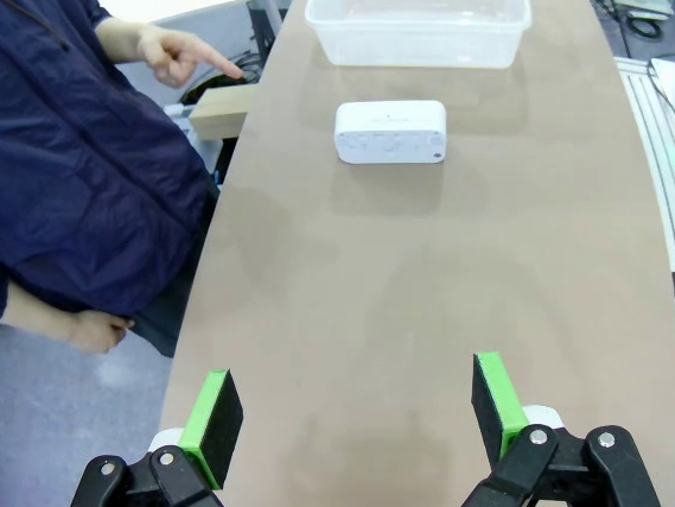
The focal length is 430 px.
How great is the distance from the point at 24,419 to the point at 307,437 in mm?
1914

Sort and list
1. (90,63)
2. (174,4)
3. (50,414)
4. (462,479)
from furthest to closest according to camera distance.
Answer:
1. (50,414)
2. (174,4)
3. (90,63)
4. (462,479)

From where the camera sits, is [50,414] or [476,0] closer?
[476,0]

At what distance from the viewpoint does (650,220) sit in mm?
449

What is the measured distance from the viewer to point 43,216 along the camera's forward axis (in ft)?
1.396

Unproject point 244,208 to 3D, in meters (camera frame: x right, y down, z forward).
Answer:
(-0.123, -0.060, 0.562)

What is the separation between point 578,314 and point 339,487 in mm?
317

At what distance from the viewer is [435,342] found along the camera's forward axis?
444 mm

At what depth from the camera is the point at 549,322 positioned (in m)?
0.428

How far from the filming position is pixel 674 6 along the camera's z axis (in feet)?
5.882

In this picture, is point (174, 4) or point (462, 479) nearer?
point (462, 479)

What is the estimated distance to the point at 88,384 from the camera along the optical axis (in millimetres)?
1560

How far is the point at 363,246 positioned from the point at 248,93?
53.12 inches

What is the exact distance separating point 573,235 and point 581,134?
166 mm

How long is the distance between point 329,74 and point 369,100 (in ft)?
0.307

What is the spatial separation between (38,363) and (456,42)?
209.7cm

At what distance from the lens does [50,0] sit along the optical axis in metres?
0.385

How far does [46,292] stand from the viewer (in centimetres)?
51.8

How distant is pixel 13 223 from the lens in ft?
1.318

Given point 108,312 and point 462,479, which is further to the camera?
point 108,312

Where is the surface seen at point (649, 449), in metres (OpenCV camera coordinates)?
(0.335, 0.213, 0.343)

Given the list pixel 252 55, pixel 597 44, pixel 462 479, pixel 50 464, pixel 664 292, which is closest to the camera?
pixel 462 479

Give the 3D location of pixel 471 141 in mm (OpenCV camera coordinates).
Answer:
(178, -149, 543)
